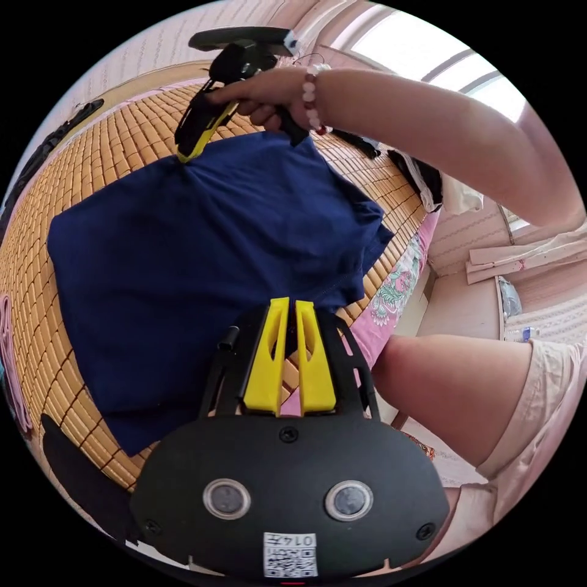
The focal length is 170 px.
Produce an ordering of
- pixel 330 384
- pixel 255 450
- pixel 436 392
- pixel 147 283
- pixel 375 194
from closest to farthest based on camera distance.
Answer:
pixel 255 450, pixel 330 384, pixel 147 283, pixel 436 392, pixel 375 194

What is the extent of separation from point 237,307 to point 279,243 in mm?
102

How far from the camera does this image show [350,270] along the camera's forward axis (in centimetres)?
25.3

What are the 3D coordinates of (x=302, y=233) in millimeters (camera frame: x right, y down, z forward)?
(11, -97, 243)

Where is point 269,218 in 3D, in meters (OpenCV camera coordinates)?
(-0.036, -0.114, 0.225)

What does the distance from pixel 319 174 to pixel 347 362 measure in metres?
0.34

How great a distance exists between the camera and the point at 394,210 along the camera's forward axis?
0.39 metres

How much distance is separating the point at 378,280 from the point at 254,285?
0.757 feet

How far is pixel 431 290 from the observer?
1583 mm

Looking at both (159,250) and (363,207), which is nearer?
(159,250)

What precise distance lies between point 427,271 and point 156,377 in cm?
225.4

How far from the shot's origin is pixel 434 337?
288mm

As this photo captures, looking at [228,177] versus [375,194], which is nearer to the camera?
[228,177]

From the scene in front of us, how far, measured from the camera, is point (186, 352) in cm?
16.1

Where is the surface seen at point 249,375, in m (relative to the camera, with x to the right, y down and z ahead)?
(-0.020, 0.034, 0.070)

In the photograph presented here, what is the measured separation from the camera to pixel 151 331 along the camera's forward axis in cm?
15.0

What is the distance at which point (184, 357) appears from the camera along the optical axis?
15.9 cm

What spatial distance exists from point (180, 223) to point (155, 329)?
0.13 meters

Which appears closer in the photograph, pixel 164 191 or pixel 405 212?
pixel 164 191

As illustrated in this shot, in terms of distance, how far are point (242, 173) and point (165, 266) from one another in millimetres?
183

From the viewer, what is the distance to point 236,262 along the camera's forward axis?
0.20 metres

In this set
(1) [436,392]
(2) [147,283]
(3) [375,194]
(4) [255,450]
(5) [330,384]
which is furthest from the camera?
(3) [375,194]

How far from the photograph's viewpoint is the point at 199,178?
199 millimetres
